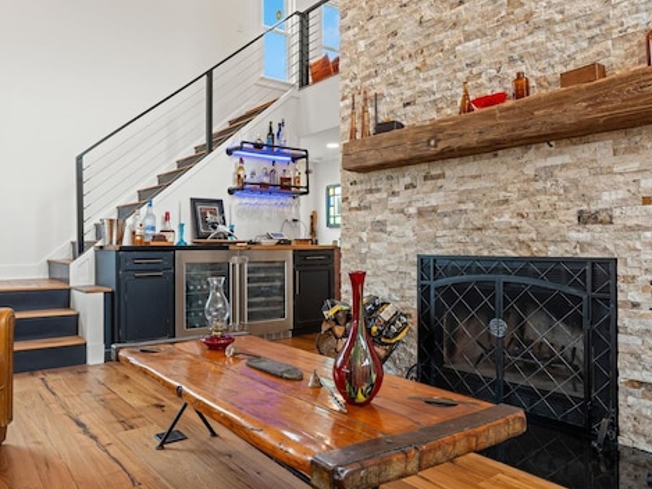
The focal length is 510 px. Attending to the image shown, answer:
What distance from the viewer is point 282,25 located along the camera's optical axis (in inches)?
296

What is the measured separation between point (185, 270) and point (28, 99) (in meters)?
2.68

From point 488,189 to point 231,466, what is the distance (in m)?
2.05

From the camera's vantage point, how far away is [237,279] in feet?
16.0

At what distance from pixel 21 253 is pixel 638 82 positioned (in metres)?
5.45

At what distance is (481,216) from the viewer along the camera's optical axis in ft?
10.0

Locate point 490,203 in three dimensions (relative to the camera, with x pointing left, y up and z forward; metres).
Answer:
(-0.94, 0.23, 3.03)

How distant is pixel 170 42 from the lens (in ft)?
20.8

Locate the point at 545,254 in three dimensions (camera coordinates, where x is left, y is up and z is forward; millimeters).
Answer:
(-1152, -58, 2762)

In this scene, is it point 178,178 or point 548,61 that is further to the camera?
point 178,178

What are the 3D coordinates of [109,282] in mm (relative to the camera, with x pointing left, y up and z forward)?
(1900, -336, 4330)

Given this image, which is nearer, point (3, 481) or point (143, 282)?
point (3, 481)

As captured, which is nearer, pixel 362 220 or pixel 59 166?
pixel 362 220

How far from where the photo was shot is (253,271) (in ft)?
16.7

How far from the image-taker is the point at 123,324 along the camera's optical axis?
422 centimetres

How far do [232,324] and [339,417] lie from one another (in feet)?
11.8

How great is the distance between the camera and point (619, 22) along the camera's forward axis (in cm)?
257

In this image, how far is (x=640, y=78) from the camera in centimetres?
225

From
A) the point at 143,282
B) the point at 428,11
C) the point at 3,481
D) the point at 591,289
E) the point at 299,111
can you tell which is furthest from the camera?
the point at 299,111

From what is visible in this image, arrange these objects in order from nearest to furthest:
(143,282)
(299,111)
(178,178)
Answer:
1. (143,282)
2. (178,178)
3. (299,111)

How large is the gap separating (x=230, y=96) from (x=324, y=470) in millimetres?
6372

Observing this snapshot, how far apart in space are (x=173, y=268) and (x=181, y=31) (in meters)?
3.56

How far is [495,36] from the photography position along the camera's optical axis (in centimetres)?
307
